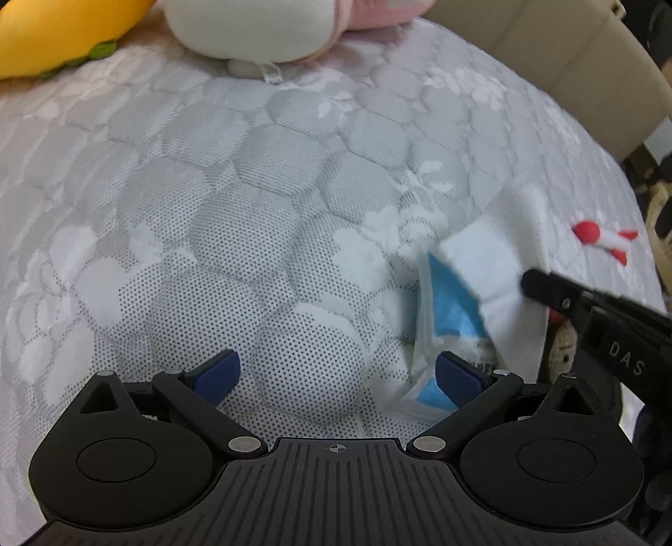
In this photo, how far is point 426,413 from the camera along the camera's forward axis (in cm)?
19.1

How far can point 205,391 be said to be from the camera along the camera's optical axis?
0.344ft

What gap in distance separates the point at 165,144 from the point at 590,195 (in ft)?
2.07

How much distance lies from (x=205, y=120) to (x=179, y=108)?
0.03 m

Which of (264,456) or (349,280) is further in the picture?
(349,280)

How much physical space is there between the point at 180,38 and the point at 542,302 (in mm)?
390

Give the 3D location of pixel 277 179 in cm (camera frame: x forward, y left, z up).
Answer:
(23.3, 4.5, 7.7)

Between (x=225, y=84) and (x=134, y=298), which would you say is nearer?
(x=134, y=298)

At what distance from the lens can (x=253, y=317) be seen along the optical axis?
191 mm

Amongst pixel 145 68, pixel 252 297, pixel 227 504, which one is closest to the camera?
pixel 227 504

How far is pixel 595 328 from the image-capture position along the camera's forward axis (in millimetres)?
103

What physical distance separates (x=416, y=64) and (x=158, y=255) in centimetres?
43.1

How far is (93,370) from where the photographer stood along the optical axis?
14.7 centimetres

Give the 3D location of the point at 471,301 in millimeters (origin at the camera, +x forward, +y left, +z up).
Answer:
(186, -85, -15)

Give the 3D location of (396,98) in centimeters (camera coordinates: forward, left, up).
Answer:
(32.2, -7.1, 21.1)

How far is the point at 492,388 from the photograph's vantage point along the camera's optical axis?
87 mm

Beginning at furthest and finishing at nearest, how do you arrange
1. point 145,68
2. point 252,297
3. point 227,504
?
point 145,68
point 252,297
point 227,504

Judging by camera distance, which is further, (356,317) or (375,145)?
(375,145)

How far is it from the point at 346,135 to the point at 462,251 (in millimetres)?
160

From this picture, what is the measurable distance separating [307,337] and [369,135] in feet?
0.66

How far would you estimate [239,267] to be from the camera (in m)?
0.20

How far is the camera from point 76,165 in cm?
18.7

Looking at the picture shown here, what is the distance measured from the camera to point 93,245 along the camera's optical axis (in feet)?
0.57
